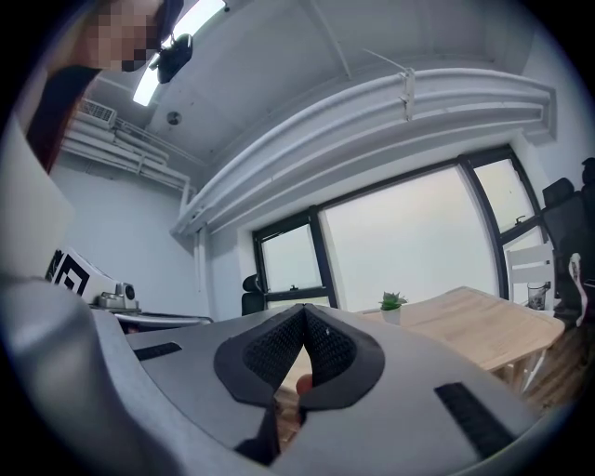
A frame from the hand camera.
- depth at pixel 363,256 (meters): 1.27
- spatial distance pixel 267,109 to pixel 403,165 (meters): 1.79
- pixel 379,294 depth value (meters): 1.15
- depth difference (pixel 211,220 farther than pixel 403,165) (meters): 0.78
- pixel 374,195 camera distance (meters): 1.28
- pixel 189,216 camera depth (meters): 1.41
